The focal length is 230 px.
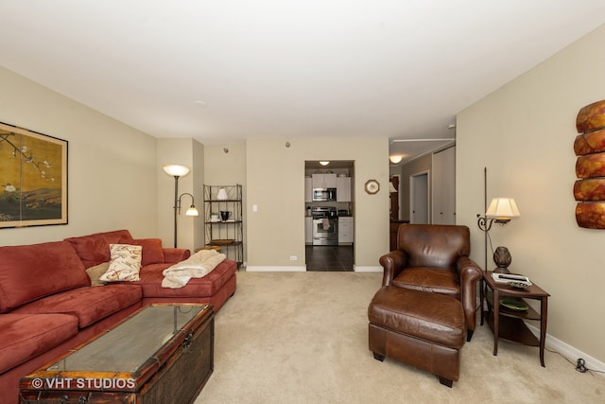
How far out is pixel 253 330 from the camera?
7.66 ft

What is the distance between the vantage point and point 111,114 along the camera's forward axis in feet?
10.3

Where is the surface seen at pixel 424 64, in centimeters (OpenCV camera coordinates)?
(109, -122, 207)

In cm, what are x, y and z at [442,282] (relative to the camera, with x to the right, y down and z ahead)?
(136, 78, 225)

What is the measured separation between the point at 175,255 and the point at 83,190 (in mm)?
1323

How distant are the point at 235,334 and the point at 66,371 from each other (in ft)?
4.43

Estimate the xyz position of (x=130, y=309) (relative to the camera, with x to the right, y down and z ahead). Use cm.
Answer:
(-167, 105, 226)

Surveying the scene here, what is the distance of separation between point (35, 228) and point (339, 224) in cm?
588

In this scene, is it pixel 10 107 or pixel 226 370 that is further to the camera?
pixel 10 107

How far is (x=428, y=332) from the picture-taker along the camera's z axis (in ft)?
5.35

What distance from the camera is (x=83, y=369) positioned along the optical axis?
1.11m

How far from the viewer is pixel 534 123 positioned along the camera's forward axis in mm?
2193

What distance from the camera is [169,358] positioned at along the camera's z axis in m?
1.27

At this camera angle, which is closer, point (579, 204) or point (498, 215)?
point (579, 204)

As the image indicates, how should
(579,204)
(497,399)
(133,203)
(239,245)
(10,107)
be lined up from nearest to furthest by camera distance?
(497,399), (579,204), (10,107), (133,203), (239,245)

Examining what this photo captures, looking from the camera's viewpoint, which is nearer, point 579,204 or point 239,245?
point 579,204

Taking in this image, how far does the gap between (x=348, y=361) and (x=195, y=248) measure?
344 centimetres

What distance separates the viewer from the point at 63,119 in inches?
103

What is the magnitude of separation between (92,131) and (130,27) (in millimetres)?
2043

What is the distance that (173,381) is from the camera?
1.29 metres

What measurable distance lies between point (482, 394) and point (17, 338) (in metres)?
2.91

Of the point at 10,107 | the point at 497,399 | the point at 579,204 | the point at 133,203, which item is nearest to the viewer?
the point at 497,399

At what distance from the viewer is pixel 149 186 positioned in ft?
13.4
